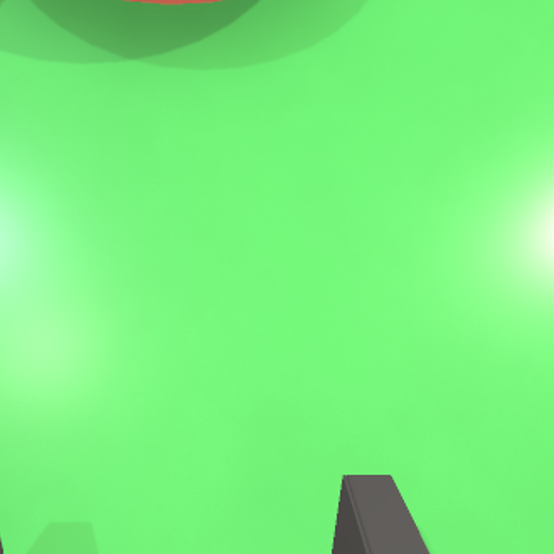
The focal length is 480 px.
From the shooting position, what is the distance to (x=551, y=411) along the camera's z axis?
159 mm

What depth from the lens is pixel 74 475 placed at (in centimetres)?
13.0

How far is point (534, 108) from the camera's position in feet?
0.637

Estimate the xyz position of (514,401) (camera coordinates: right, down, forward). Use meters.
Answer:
(0.070, 0.037, 0.158)

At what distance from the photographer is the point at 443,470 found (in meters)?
0.148

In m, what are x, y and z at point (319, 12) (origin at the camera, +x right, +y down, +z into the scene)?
(0.016, -0.107, 0.192)

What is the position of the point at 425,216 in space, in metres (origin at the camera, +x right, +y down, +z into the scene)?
(0.049, -0.021, 0.172)

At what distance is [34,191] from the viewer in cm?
15.1

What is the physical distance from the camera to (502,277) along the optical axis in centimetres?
17.0

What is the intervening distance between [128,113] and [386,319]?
11.3 cm

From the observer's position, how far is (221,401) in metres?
0.142

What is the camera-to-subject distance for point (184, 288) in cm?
15.0

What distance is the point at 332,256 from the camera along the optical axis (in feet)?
0.531
